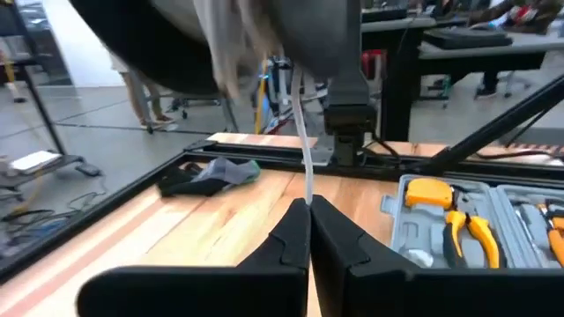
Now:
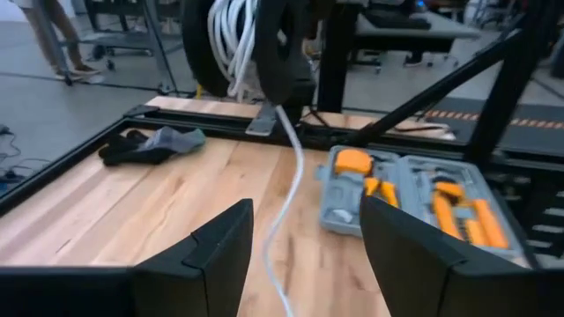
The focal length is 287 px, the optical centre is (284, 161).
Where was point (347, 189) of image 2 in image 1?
[424, 225]
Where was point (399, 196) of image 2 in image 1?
[498, 236]
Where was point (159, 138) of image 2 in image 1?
[213, 169]
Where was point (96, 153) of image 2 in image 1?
[155, 185]
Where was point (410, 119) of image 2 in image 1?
[495, 145]
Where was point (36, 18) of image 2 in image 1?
[130, 80]
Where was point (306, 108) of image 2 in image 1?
[368, 136]
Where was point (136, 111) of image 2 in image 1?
[195, 145]
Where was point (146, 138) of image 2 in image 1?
[201, 170]
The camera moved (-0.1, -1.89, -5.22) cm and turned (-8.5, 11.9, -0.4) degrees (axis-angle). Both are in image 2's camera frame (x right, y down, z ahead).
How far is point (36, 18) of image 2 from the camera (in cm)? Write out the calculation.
Match in image 1: (130, 80)
Lens distortion: small
With the camera's turn undone = (130, 80) rotated by (8.5, -11.9, 0.4) degrees = (29, 13)
Shift in x = 29 − 36 = -7 px, too small to triangulate
Depth ≈ 264.1 cm
